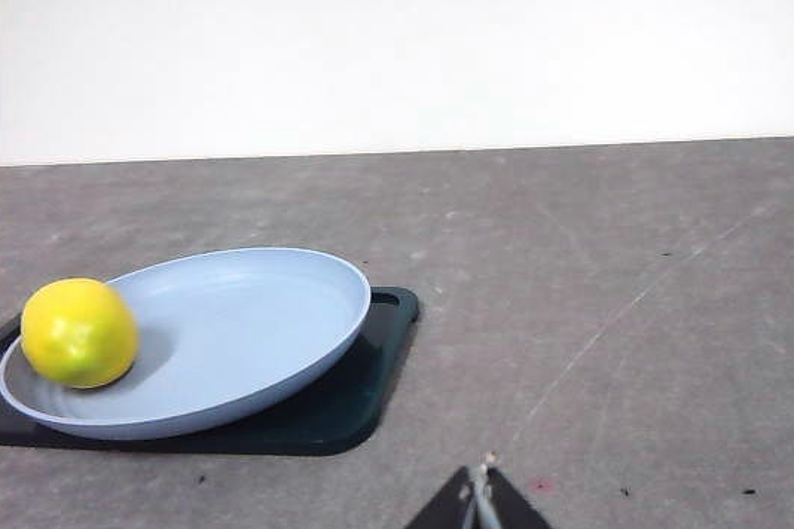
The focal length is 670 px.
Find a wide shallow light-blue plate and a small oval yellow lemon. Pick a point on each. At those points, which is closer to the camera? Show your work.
Wide shallow light-blue plate: at (243, 321), depth ≈ 42.3 cm
Small oval yellow lemon: at (79, 330), depth ≈ 34.5 cm
Comparison: 34.5 < 42.3
Answer: small oval yellow lemon
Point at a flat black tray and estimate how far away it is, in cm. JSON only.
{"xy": [339, 409], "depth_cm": 35.2}
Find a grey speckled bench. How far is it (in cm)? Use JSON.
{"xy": [660, 373], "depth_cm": 36.9}
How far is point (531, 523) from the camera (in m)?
0.104
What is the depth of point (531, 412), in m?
0.348
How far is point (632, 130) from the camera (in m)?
0.727
